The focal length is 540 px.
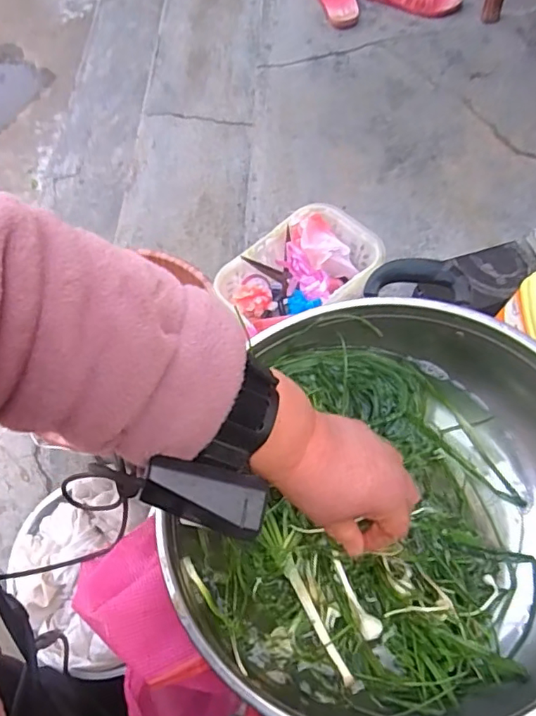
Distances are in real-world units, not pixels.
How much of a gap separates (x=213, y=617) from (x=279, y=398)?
212 mm

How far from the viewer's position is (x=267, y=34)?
1.250 meters

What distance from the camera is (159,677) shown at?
46.8 centimetres

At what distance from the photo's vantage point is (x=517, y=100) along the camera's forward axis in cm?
112.4

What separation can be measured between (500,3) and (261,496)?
1.350 meters

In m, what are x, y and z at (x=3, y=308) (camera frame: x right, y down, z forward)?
(-0.116, -0.022, 0.228)

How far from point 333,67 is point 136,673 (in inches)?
46.76

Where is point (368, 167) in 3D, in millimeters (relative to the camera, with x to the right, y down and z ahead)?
(186, -357, 1046)

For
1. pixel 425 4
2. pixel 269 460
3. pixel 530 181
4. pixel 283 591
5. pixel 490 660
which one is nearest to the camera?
pixel 269 460

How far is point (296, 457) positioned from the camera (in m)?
0.326

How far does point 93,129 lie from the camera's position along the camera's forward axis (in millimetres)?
1655

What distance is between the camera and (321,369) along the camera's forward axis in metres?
0.520

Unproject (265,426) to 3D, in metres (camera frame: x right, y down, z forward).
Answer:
(-0.002, 0.039, 0.309)

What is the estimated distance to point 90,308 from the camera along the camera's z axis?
24.8cm

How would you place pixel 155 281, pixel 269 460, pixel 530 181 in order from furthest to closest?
pixel 530 181, pixel 269 460, pixel 155 281

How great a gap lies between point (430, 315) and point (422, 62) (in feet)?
3.054

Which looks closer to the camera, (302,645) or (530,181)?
(302,645)

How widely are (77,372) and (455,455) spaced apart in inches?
13.91

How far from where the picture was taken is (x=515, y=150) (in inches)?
41.40

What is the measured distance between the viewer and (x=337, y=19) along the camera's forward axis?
124.2 cm

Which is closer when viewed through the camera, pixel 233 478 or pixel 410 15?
pixel 233 478

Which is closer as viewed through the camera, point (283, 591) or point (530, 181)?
point (283, 591)

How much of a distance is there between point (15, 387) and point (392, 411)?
34.1 centimetres
